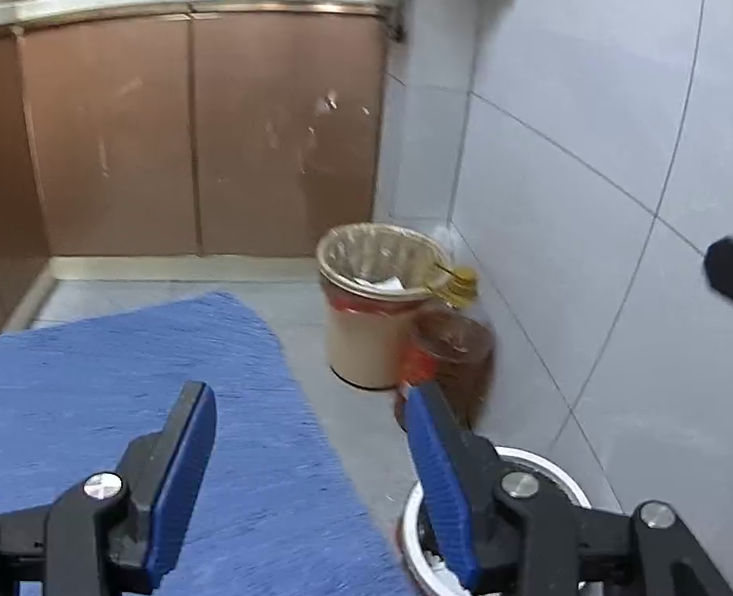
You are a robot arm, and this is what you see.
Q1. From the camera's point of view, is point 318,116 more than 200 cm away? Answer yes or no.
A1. no

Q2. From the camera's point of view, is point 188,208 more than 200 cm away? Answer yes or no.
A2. no

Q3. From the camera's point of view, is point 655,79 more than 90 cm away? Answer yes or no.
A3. no

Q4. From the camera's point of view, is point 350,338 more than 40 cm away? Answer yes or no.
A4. yes

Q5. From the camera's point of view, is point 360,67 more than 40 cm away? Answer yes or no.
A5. yes

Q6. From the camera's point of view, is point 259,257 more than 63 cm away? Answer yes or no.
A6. yes

